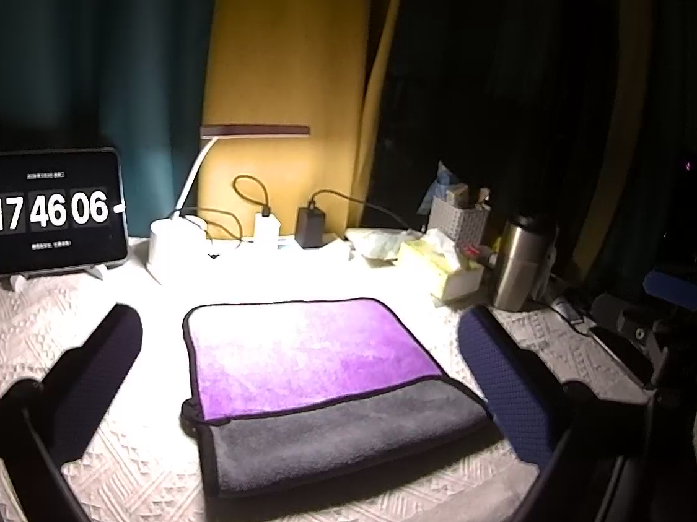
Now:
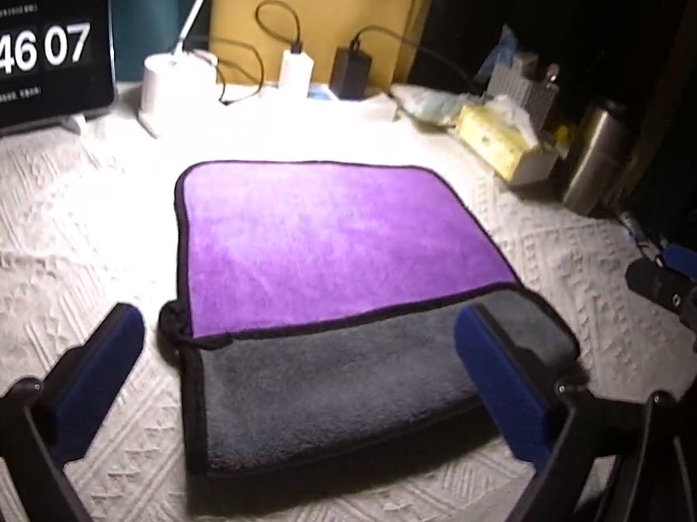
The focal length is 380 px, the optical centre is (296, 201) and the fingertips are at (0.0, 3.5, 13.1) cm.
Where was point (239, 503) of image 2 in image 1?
[239, 515]
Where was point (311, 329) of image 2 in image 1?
[282, 413]
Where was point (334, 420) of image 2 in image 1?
[298, 462]
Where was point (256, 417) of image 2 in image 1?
[248, 461]
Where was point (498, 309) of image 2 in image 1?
[422, 392]
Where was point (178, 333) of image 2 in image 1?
[195, 417]
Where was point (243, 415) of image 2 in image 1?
[240, 461]
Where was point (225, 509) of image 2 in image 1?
[231, 520]
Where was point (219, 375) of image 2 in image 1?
[223, 439]
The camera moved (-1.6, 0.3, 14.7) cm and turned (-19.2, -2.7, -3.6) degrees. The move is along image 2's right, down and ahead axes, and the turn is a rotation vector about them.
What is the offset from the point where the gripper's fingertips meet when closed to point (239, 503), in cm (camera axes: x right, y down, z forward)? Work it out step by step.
In image 1: (239, 515)
Lens distortion: too large to triangulate
Depth by eye: about 15.4 cm
Right of the camera: about -3.0 cm
Down from the camera: about 16.1 cm
Offset = (right, down, depth) - fingertips = (-3.0, 16.1, 15.4) - (0.0, 3.5, 13.1) = (-3.0, 12.6, 2.3) cm
Would the fingertips close on that exact spot? no
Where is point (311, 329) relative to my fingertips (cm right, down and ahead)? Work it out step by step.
In image 1: (282, 413)
Lens distortion: too large to triangulate
Depth by eye: about 24.7 cm
Right of the camera: about 1.0 cm
Down from the camera: about 8.7 cm
Offset = (right, down, depth) - fingertips = (1.0, 8.7, 24.7) - (0.0, 3.5, 13.1) = (1.0, 5.2, 11.6) cm
Would the fingertips close on that exact spot? no
